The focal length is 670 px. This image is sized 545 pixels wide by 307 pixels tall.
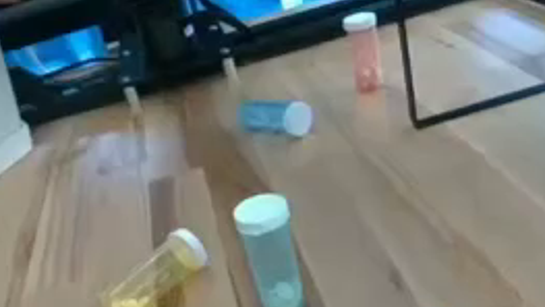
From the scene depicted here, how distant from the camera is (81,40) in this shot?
42.55 inches

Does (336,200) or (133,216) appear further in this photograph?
(133,216)

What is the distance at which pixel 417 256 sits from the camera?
14.21 inches

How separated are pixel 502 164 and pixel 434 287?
126 millimetres

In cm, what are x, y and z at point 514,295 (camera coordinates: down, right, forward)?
(6.7, 11.3, 31.7)

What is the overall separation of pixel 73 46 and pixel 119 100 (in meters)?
0.416

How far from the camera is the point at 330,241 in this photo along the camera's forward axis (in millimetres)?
391

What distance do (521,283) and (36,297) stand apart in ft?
0.920

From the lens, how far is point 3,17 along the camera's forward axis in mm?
1018

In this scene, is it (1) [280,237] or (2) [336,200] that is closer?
(1) [280,237]

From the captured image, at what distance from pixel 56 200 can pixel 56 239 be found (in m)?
0.065

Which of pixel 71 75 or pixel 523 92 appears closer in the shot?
pixel 523 92

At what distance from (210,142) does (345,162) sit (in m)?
0.136

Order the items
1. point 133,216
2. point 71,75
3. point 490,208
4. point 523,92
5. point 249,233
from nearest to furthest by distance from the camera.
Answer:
point 249,233 < point 490,208 < point 133,216 < point 523,92 < point 71,75

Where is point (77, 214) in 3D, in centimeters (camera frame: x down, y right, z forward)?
(4.6, -14.6, 49.5)

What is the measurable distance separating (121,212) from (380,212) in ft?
0.625

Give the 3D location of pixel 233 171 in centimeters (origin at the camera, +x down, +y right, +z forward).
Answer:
(1.4, -3.0, 50.2)

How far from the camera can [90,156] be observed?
0.596 metres

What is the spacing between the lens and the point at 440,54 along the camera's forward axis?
62.0cm

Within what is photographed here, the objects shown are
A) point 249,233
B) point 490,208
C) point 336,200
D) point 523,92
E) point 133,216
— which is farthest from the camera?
point 523,92

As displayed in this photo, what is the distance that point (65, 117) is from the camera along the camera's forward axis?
0.706 meters

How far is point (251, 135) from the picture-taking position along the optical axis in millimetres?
554

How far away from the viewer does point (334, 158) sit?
48.7 centimetres
